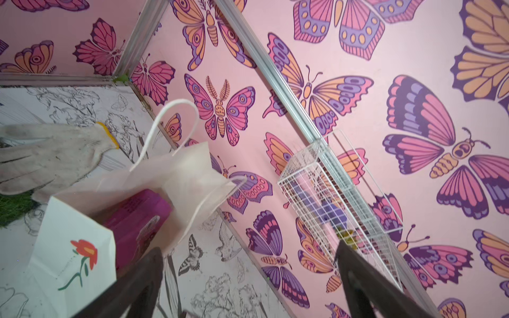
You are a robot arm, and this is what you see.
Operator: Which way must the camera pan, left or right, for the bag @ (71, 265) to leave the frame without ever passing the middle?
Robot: right
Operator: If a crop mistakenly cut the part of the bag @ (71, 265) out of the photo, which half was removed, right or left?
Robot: left
